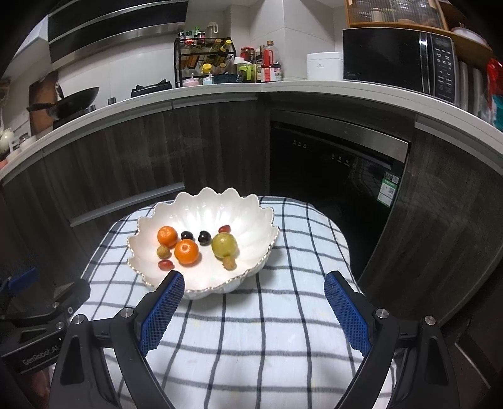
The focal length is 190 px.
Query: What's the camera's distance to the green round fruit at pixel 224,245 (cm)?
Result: About 33.9 cm.
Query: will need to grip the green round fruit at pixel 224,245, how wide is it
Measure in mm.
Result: About 46 mm.
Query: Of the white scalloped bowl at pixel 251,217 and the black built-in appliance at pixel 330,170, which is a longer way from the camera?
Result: The black built-in appliance.
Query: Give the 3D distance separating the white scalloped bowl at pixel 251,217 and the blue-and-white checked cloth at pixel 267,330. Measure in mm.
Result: About 235 mm.
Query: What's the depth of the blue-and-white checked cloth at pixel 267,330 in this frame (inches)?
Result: About 9.6 in.
